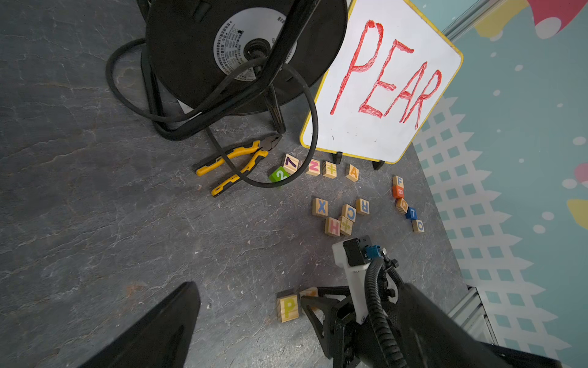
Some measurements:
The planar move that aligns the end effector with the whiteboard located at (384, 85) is 18 centimetres to the right and 6 centimetres up.
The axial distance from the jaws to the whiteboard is 39 centimetres.
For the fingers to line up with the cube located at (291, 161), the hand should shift 1 centimetre to the left.
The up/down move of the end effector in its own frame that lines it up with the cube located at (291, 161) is 7 centimetres down.
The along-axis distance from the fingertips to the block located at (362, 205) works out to 34 centimetres.
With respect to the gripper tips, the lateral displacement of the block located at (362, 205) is 15 centimetres to the right.
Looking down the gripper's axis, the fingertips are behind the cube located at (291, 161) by 32 centimetres.
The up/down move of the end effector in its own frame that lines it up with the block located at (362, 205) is 18 centimetres down.
